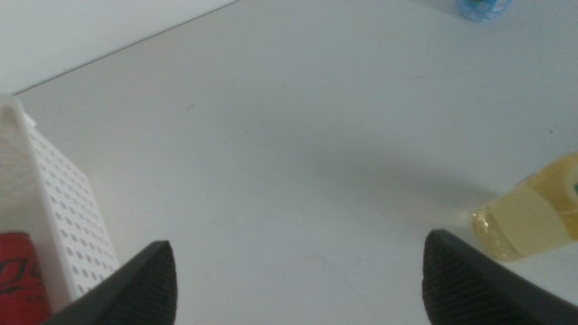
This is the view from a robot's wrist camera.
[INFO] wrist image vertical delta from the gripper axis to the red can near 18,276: Down by 14.5cm
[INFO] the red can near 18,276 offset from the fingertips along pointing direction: 19.2cm
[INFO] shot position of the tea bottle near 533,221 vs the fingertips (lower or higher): Higher
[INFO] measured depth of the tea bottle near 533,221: 34.6cm
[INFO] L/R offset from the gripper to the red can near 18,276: Left by 23.5cm
